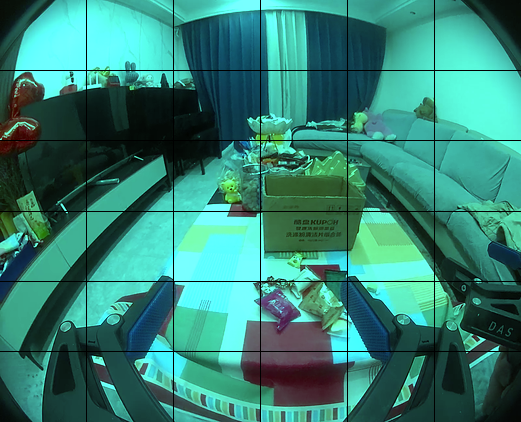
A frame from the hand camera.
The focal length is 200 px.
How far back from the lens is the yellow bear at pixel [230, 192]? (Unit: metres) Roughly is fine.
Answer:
Approx. 0.7 m
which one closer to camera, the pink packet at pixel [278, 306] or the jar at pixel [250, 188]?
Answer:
The pink packet
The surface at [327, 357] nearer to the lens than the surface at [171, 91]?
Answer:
Yep
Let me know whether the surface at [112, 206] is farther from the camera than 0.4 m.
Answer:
Yep
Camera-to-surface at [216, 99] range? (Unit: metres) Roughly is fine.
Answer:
Approx. 2.4 m
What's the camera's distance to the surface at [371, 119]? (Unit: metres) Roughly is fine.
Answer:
Approx. 2.2 m
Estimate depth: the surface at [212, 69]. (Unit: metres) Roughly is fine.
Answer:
Approx. 2.2 m
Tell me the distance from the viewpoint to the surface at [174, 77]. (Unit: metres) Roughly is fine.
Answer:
Approx. 2.2 m
